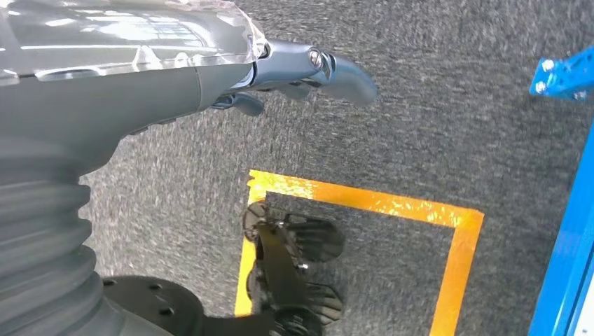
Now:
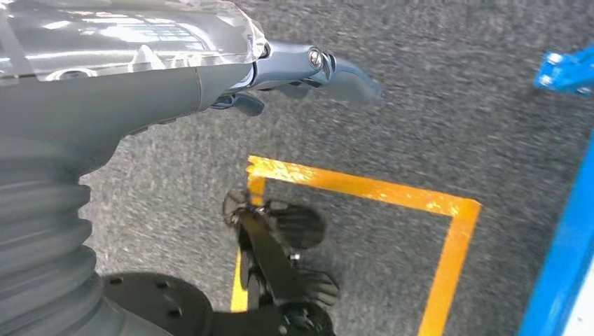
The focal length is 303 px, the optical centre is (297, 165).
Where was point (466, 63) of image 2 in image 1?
[461, 73]
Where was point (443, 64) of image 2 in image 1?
[438, 74]
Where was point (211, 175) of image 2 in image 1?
[213, 190]
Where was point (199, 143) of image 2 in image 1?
[201, 158]
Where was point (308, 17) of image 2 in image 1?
[305, 34]
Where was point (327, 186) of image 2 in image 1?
[327, 199]
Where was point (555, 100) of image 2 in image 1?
[553, 106]
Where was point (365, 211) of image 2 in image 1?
[365, 224]
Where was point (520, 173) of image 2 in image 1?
[522, 181]
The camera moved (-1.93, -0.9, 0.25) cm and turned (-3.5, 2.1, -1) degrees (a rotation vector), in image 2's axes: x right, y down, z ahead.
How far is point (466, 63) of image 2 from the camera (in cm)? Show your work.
Match in image 1: (461, 73)
Lens distortion: small
Without the rotation = (461, 73) rotated by (3.5, -2.1, 1) degrees = (452, 57)
Disparity in x = 452 - 466 = -14 px
Pixels from centre = 452 - 297 = 155 px
Depth = (focal length · move right - pixels from centre · move ahead) / disparity = (303 · (-1.93) - 155 · 0.25) / (-14) = (-584.79 - 38.75) / (-14) = -623.54 / (-14) = 44.5 cm
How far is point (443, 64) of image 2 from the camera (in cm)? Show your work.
Match in image 1: (438, 74)
Lens distortion: small
Without the rotation = (438, 74) rotated by (3.5, -2.1, 1) degrees = (429, 58)
Disparity in x = 429 - 443 = -14 px
Pixels from centre = 429 - 297 = 132 px
Depth = (focal length · move right - pixels from centre · move ahead) / disparity = (303 · (-1.93) - 132 · 0.25) / (-14) = (-584.79 - 33) / (-14) = -617.79 / (-14) = 44.1 cm
